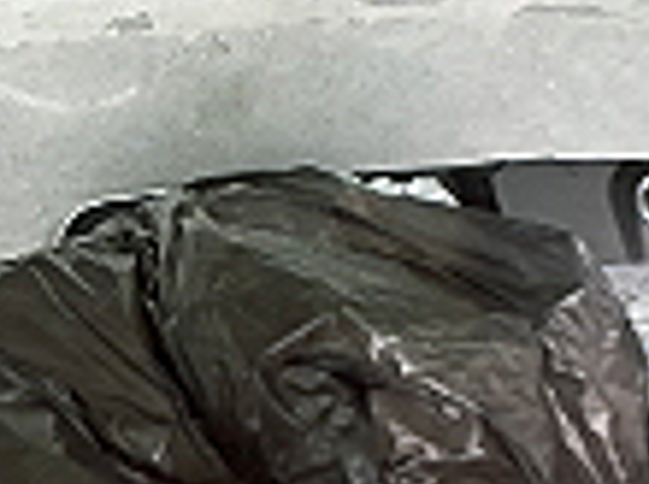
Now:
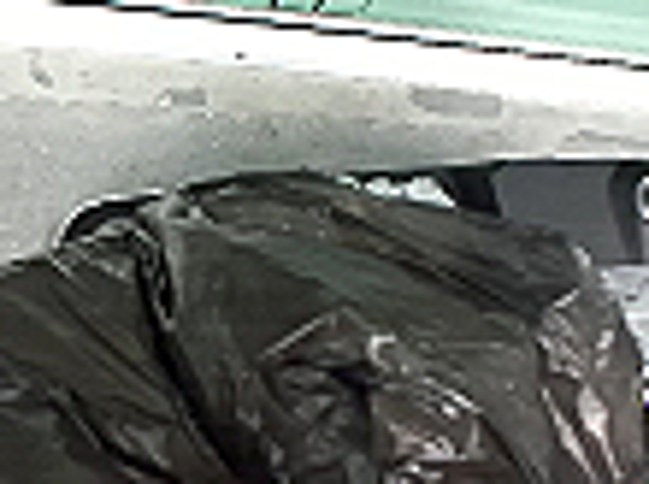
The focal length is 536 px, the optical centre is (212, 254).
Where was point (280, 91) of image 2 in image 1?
[225, 6]
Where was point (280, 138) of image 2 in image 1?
[233, 53]
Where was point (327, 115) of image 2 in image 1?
[276, 24]
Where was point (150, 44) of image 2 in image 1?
out of view
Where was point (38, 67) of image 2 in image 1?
out of view
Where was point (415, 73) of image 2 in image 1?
out of view
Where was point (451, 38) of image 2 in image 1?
out of view
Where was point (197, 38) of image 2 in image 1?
out of view
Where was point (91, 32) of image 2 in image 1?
out of view
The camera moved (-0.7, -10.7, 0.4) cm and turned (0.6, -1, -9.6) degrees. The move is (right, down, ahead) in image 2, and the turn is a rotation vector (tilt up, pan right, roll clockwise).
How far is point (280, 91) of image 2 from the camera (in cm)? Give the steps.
Same point in image 1: (225, 6)
Lens distortion: small
With the camera's turn undone = (225, 6) rotated by (-0.6, 1, 9.6) degrees = (275, 19)
Parallax in y = 19 - 91 = -72 px
Pixels from centre = 19 - 254 = -235 px
Depth = (focal length * move down - pixels from centre * move ahead) / parallax = (536 * (-10.7) - (-235) * 0.4) / (-72) = (-5735.2 - (-94)) / (-72) = -5641.2 / (-72) = 78.3 cm
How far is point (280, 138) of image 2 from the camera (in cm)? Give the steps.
Same point in image 1: (233, 53)
Lens distortion: small
With the camera's turn undone = (233, 53) rotated by (-0.6, 1, 9.6) degrees = (275, 66)
Parallax in y = 66 - 138 = -72 px
Pixels from centre = 66 - 254 = -188 px
Depth = (focal length * move down - pixels from centre * move ahead) / parallax = (536 * (-10.7) - (-188) * 0.4) / (-72) = (-5735.2 - (-75.2)) / (-72) = -5660 / (-72) = 78.6 cm
